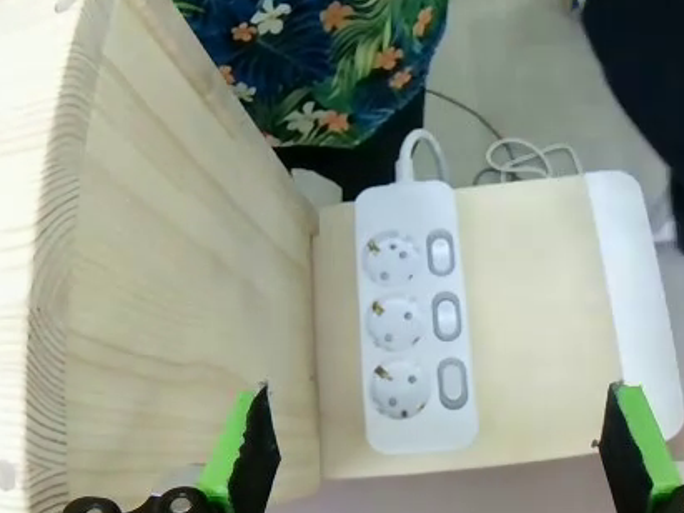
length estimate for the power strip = 17.6 cm
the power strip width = 6.8 cm
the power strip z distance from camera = 35.2 cm
